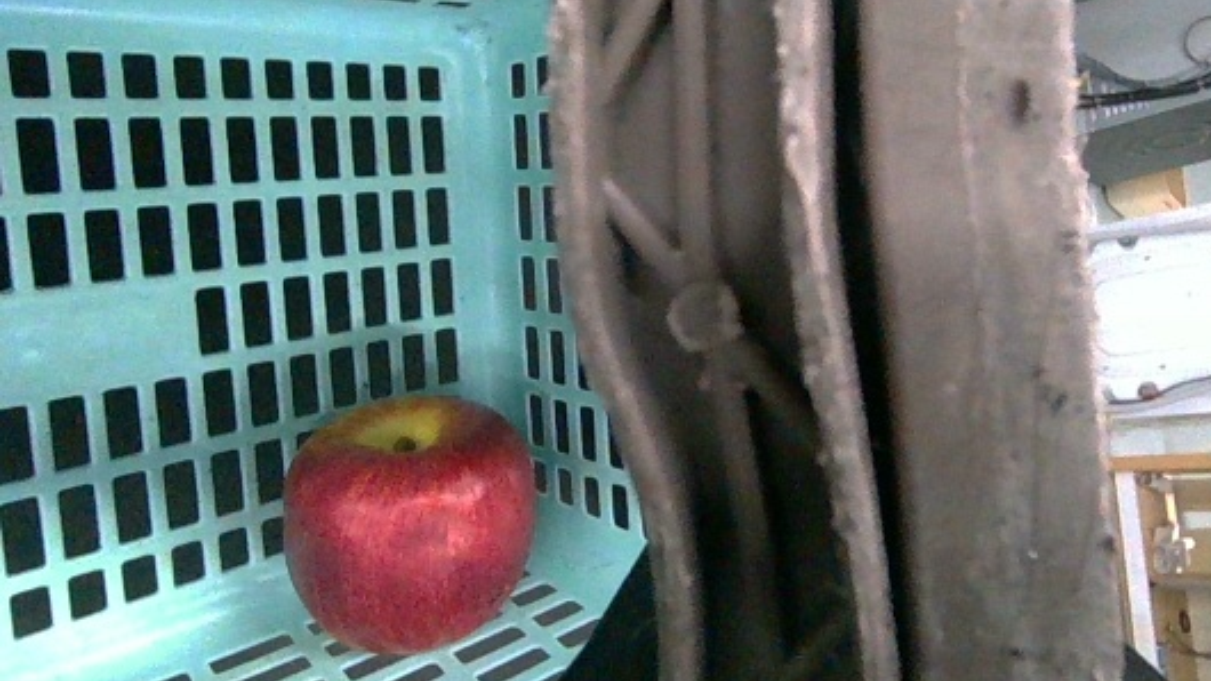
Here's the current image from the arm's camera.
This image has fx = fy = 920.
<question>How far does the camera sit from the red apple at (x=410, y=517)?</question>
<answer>0.268 m</answer>
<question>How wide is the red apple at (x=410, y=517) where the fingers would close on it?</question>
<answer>0.075 m</answer>
